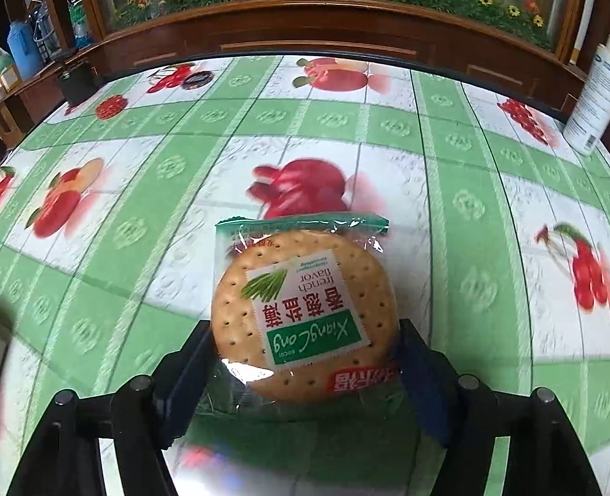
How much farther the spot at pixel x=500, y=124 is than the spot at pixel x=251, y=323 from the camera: 11.0 cm.
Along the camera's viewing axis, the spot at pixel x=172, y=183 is 17.6 cm out.
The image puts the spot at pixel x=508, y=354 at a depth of 10.9 cm.
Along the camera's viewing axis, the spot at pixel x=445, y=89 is 24.2 cm out.
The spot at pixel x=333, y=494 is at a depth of 8.3 cm.
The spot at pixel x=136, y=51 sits 81.6 cm from the camera.
